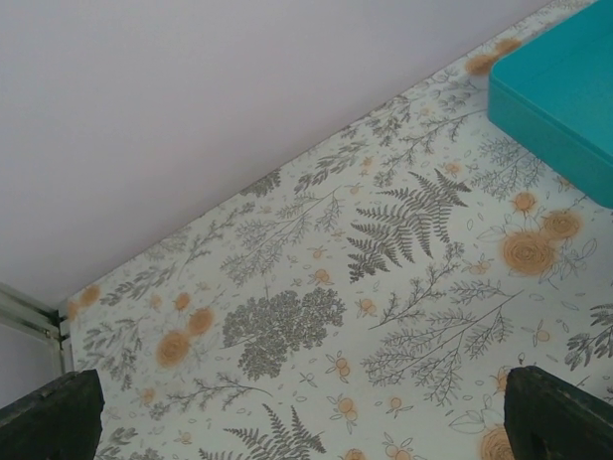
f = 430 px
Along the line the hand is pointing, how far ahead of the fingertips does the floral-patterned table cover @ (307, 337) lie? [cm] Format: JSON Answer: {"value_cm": 26.5}
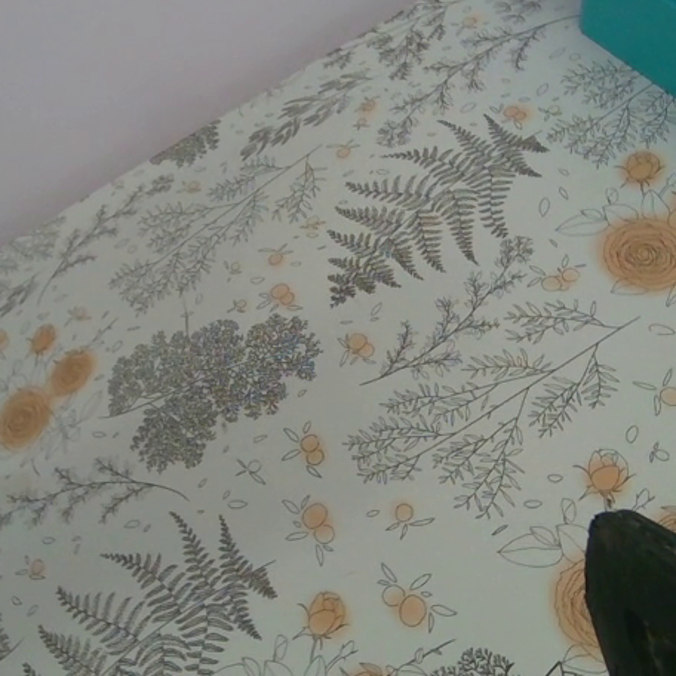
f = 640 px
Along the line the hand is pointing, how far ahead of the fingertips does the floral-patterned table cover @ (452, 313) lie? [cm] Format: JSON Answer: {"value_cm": 24.0}
